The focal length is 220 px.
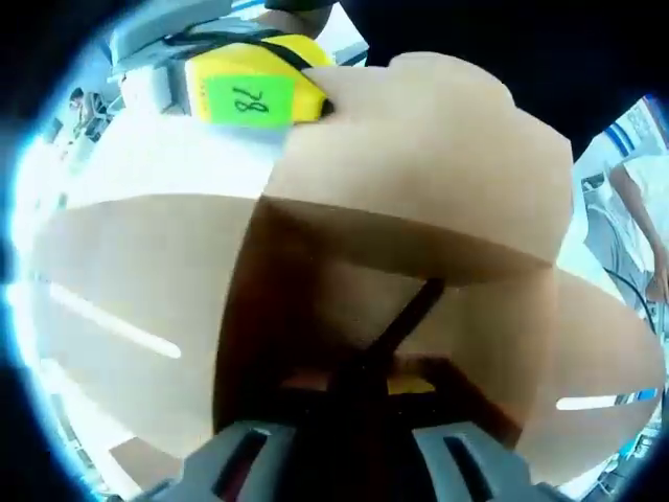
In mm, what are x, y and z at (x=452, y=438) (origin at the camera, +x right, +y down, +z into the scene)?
(32, 53, 49)

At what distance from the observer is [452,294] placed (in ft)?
0.386

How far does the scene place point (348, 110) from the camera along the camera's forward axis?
2.08 inches

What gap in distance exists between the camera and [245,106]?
4.9 cm

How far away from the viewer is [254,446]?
48 millimetres

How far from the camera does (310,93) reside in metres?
0.044

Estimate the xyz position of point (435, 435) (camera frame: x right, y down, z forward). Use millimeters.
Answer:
(27, 53, 51)

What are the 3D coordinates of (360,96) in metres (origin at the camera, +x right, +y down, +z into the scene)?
(0.003, -0.052, 0.051)

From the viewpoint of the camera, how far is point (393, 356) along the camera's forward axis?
0.116 m

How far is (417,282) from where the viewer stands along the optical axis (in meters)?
0.115

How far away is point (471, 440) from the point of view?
0.147 ft

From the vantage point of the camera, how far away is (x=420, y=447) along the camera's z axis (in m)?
0.048
